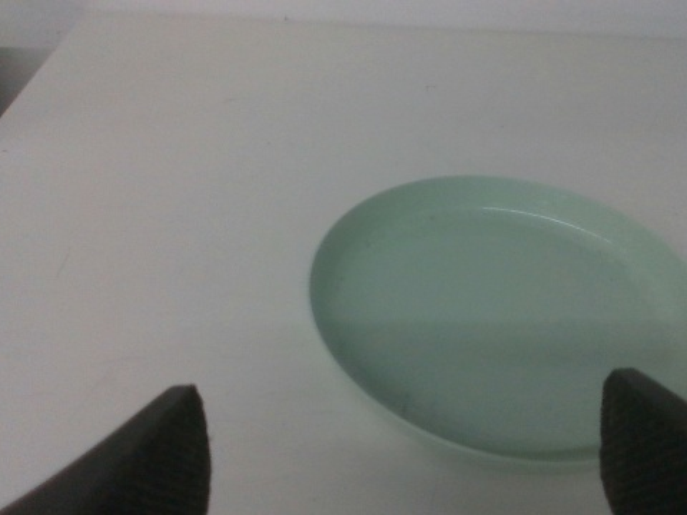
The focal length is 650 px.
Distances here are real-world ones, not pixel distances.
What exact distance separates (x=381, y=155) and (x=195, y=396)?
0.319 metres

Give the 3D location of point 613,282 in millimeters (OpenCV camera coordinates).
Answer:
(135, 13, 316)

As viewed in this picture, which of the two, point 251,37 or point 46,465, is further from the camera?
point 251,37

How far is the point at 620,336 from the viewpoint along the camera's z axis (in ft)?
0.943

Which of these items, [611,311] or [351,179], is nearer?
[611,311]

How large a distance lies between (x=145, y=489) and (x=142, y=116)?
392 mm

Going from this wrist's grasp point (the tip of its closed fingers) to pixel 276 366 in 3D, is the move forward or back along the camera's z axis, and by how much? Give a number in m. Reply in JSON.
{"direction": "forward", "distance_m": 0.158}

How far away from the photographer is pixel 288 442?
0.247m

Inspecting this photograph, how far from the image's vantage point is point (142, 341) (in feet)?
0.945

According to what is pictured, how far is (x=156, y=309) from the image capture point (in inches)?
11.95

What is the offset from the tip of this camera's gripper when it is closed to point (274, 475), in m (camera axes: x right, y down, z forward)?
(-0.038, 0.049, 0.118)

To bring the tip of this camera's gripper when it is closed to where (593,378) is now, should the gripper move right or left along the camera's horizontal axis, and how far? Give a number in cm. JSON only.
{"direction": "right", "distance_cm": 9.3}

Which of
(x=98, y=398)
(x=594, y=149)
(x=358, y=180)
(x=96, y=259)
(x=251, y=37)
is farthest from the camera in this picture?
(x=251, y=37)

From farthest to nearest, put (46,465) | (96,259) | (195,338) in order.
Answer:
(96,259) → (195,338) → (46,465)

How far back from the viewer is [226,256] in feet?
1.094

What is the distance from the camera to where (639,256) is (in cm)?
32.0

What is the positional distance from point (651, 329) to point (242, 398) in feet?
0.609

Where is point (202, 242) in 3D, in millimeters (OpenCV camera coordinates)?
(-73, -8, 343)

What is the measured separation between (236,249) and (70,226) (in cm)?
8.9

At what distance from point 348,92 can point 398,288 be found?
0.222 metres

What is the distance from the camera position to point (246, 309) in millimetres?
304

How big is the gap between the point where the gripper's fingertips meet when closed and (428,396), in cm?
14.7

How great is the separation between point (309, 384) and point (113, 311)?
0.327 feet

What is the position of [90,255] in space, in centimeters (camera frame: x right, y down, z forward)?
(-12.5, -0.1, 33.4)

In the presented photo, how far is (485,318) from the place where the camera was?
11.68 inches

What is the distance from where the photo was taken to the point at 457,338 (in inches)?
11.29

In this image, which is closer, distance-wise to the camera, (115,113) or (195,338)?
(195,338)
